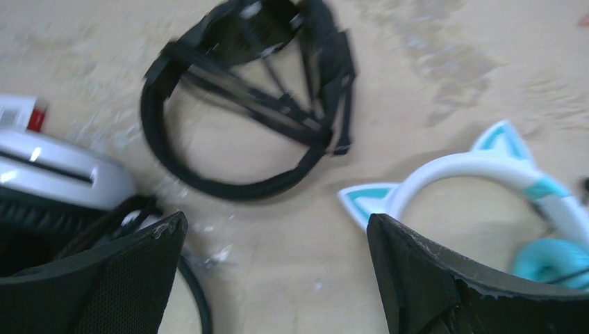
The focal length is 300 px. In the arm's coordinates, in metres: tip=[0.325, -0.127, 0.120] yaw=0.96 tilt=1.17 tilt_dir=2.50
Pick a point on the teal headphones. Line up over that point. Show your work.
Teal headphones: pixel (549, 254)
Spot straight below the gripper: (279, 242)
Offset right in the image ≈ 0.205 m
Offset up in the image ≈ -0.012 m
Image right, in the arm's axes = (cos(yaw), sin(yaw)) = (cos(0.96), sin(0.96)) = (0.574, 0.819)
Image up, in the arm's axes = (-sin(yaw), cos(yaw)) = (-0.819, 0.574)
Move = offset right × image right + offset up × image up = 0.205 × (0.574, 0.819) + (-0.012) × (-0.819, 0.574) = (0.127, 0.161) m
Target = tip + move = (0.325, -0.127) + (0.127, 0.161) = (0.452, 0.034) m
Distance to move = √(0.127² + 0.161²) = 0.205 m
Already lined up (within 0.02 m)? 0.205 ≥ 0.02, so no
